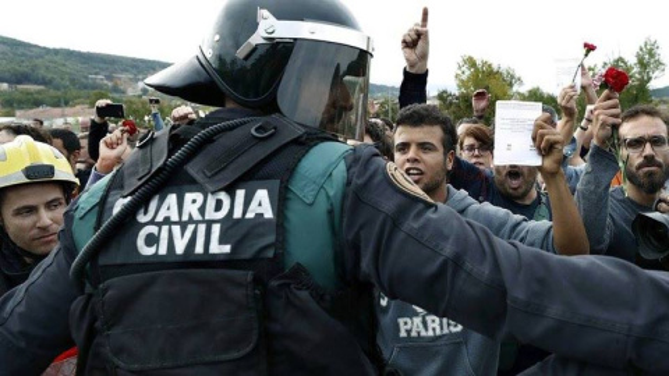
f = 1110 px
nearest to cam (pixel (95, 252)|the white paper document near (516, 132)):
pixel (95, 252)
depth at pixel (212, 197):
11.1 ft
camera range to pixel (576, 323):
10.0 ft
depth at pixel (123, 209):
11.2 ft
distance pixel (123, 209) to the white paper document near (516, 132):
7.0 ft
